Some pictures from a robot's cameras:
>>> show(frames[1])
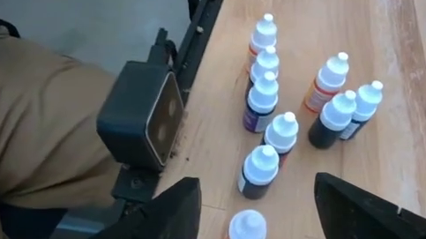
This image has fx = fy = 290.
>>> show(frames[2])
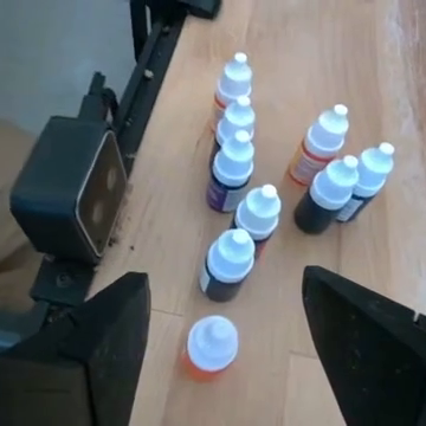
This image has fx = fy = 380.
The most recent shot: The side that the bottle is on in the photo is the right.
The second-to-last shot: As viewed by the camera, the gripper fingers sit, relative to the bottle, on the left.
